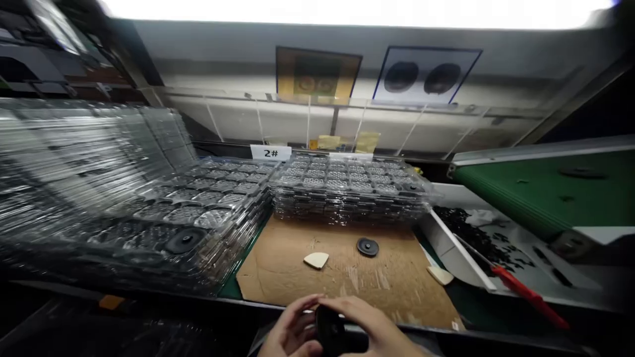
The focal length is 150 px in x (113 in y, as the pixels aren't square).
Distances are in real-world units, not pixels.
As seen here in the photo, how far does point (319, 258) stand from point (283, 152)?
619mm

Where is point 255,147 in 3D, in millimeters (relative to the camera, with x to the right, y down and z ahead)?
(-306, -209, 794)

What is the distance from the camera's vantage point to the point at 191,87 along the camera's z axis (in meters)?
0.621

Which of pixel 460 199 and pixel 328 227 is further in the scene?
pixel 460 199

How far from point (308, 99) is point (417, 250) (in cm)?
79.7

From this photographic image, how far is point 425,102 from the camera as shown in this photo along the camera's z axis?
605 mm

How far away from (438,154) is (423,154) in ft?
0.223

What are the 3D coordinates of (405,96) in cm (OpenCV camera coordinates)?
(35.8, -42.9, 60.5)

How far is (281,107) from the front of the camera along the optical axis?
2.061 ft

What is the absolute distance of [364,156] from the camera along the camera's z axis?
2.300 feet

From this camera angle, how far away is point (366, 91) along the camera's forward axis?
2.164 ft

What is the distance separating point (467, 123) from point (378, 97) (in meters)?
0.404

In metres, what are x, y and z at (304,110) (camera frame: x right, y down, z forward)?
(-0.043, -0.371, 0.632)

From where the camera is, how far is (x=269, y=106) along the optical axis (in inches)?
24.91

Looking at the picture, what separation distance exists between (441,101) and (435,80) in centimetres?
10.0

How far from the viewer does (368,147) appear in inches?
28.65

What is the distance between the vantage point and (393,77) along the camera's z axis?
57.0 centimetres

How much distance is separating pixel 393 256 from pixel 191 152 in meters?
0.847

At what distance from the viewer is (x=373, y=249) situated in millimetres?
449
